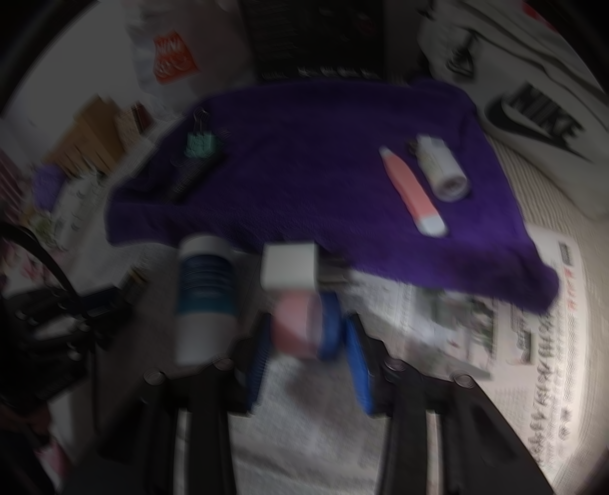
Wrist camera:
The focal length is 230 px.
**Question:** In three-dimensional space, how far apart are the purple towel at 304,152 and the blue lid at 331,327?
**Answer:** 15 cm

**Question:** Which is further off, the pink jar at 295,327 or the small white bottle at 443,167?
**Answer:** The small white bottle

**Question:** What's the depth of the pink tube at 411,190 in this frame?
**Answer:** 14 cm

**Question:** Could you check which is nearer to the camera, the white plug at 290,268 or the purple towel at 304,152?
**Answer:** The white plug

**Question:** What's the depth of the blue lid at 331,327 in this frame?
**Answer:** 11 cm

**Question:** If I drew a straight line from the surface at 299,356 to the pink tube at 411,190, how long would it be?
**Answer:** 13 cm

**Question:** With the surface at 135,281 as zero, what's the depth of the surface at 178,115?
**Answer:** 18 cm

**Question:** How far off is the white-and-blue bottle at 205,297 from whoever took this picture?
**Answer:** 11 cm

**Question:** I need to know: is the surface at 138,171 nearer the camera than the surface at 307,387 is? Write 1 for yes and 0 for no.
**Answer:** 0

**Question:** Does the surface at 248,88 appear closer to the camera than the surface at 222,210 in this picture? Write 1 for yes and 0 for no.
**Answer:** 0

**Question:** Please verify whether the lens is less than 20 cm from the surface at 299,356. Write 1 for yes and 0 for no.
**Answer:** 1

